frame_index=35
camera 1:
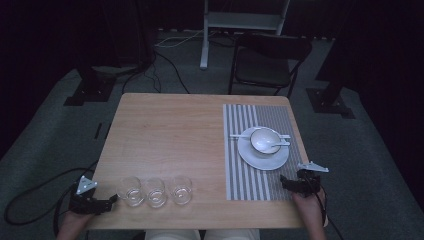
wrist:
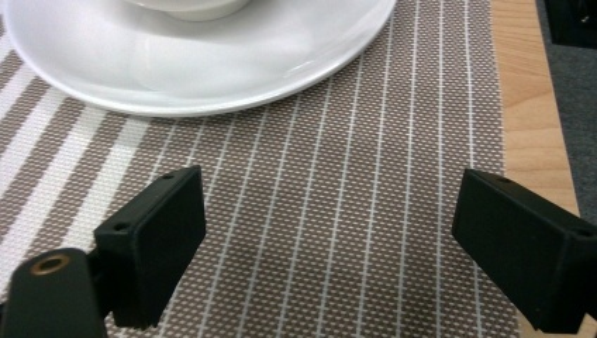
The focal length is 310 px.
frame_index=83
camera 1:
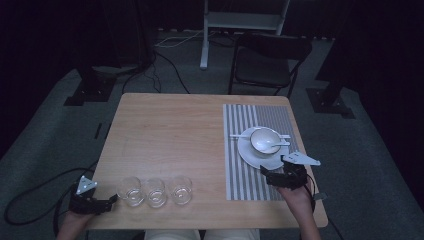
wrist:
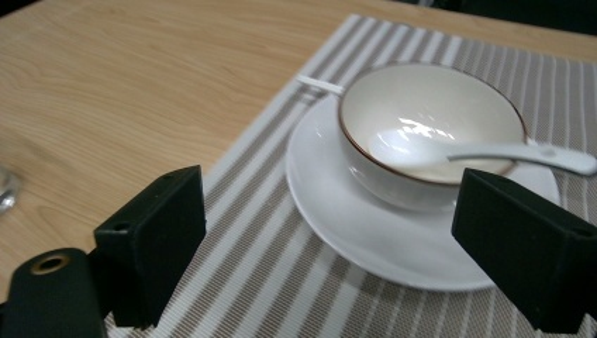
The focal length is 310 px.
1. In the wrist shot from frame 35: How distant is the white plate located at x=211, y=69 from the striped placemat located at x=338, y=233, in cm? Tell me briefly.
9.6 centimeters or so.
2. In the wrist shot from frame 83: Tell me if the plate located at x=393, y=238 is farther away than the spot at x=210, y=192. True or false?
false
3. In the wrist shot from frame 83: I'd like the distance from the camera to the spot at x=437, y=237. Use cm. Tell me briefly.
Estimated at 21.6 centimeters.
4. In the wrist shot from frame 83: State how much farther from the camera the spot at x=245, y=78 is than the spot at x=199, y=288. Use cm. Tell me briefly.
14.4 centimeters.
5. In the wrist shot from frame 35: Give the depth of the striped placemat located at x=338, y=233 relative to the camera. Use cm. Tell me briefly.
Roughly 11.4 centimeters from the viewpoint.
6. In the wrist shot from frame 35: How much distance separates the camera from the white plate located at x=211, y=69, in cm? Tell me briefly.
It's roughly 14.6 centimeters from the lens.
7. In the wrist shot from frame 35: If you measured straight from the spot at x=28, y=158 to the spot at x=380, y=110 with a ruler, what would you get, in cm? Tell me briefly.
About 15.5 centimeters apart.
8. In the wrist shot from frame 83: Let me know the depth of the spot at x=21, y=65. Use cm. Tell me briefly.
About 37.9 centimeters.
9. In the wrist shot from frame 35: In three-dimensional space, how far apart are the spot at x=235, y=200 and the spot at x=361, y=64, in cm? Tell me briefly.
Best guess: 8.9 centimeters.
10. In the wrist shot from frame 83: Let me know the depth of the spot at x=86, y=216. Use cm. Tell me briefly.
It's 24.1 centimeters away.
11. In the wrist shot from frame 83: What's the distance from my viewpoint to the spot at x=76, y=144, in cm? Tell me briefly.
That's 29.0 centimeters.
